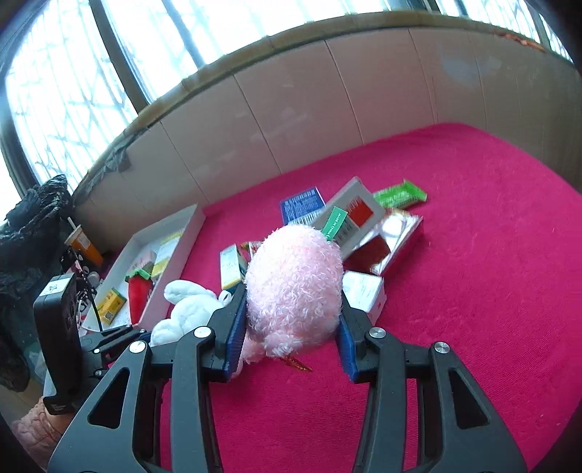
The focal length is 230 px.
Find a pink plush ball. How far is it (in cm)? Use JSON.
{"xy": [295, 287], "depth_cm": 8.7}
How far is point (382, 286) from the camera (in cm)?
15.9
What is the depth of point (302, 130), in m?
0.420
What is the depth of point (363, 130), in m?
0.413
